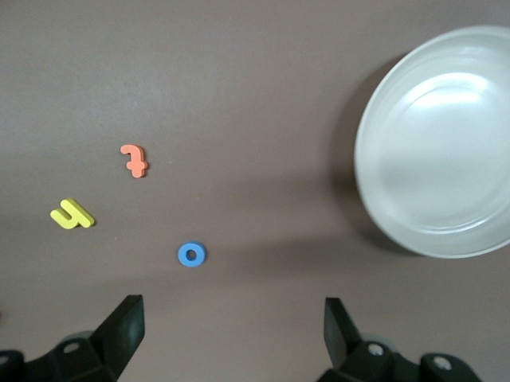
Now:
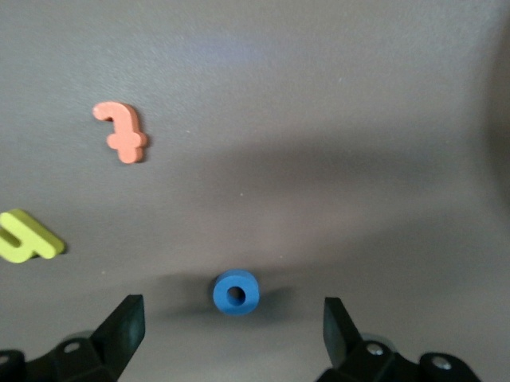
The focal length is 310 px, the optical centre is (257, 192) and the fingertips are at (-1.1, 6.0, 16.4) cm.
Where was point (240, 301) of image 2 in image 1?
[193, 258]
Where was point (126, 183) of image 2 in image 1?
[134, 188]
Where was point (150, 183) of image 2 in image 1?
[147, 189]
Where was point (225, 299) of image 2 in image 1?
[185, 257]
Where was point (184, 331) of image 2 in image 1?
[160, 275]
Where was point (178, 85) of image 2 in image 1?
[167, 137]
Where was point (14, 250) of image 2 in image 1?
[67, 221]
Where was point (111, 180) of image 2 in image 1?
[126, 185]
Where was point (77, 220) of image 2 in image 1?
[103, 207]
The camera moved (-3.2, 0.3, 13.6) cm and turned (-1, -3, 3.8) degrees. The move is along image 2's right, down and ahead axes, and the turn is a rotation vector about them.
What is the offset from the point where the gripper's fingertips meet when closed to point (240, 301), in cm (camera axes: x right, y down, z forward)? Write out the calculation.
Same point in image 1: (193, 258)
Lens distortion: small
Without the rotation = (193, 258) rotated by (1, 3, -3.8) degrees = (214, 255)
Shift in y = 255 − 301 = -46 px
Pixels from centre = 255 − 192 = 63 px
Depth = (focal length × move down − pixels from centre × move ahead) ÷ shift = (310 × 0.3 − 63 × 13.6) ÷ (-46) = (93 − 856.8) ÷ (-46) = -763.8 ÷ (-46) = 16.6 cm
Right of the camera = (x − centre x) × depth ÷ focal length = (240 − 257) × 16.6 ÷ 310 = -0.9 cm
Down from the camera = (y − centre y) × depth ÷ focal length = (301 − 192) × 16.6 ÷ 310 = 5.8 cm
From the fingertips = (right, down, depth) − fingertips = (-0.9, 5.8, 16.6) − (-1.1, 6.0, 16.4) = (0.2, -0.2, 0.2) cm
Would closing now pinch that exact spot? yes
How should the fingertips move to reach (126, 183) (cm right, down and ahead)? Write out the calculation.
Same point in image 1: (134, 188)
Lens distortion: small
Without the rotation = (134, 188) rotated by (1, 3, -3.8) degrees = (152, 190)
Shift in x = 152 − 126 = 26 px
Pixels from centre = 152 − 257 = -105 px
Depth = (focal length × move right − pixels from centre × move ahead) ÷ shift = (310 × (-3.2) − (-105) × 13.6) ÷ 26 = (-992 − (-1428)) ÷ 26 = 436 ÷ 26 = 16.8 cm
Right of the camera = (x − centre x) × depth ÷ focal length = (126 − 257) × 16.8 ÷ 310 = -7.1 cm
Down from the camera = (y − centre y) × depth ÷ focal length = (183 − 192) × 16.8 ÷ 310 = -0.5 cm
From the fingertips = (right, down, depth) − fingertips = (-7.1, -0.5, 16.8) − (-1.1, 6.0, 16.4) = (-6.0, -6.5, 0.4) cm
Would closing now pinch that exact spot? no
